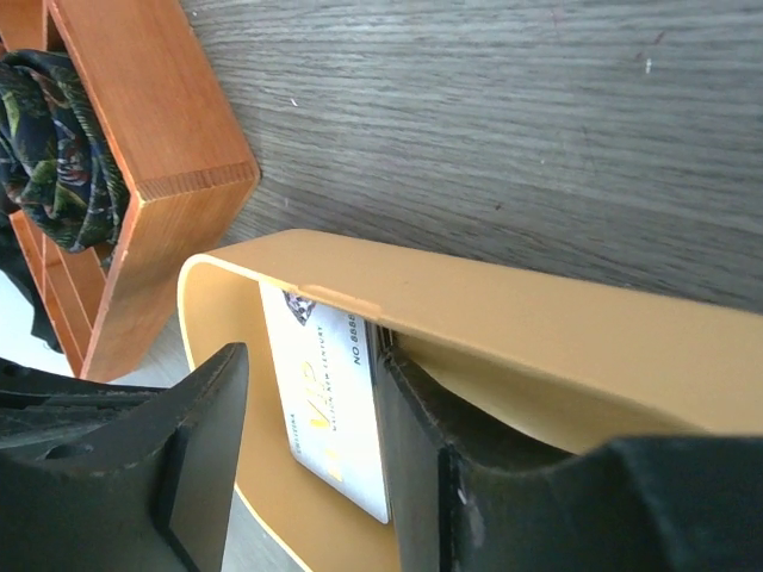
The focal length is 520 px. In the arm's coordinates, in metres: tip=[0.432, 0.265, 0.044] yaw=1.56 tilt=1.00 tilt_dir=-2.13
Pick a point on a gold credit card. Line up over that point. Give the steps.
Gold credit card: at (320, 344)
Where the gripper would land: (326, 348)
Error right in the image: about -0.003 m
Error up in the image: about 0.000 m
Image right, in the arm's axes = (cos(yaw), sin(yaw)) = (cos(1.56), sin(1.56)) = (0.011, 1.000)
Image up, in the arm's axes = (-sin(yaw), cos(yaw)) = (-1.000, 0.011)
Move = error right * image right + error up * image up = -0.003 * (0.011, 1.000) + 0.000 * (-1.000, 0.011) = (0.000, -0.003) m
Target = tip + move = (0.432, 0.265) + (0.000, -0.003) = (0.432, 0.262) m
Distance to move = sqrt(0.000^2 + (-0.003)^2) = 0.003 m
Lined up before the move (within 0.02 m)? 0.003 < 0.02, so yes
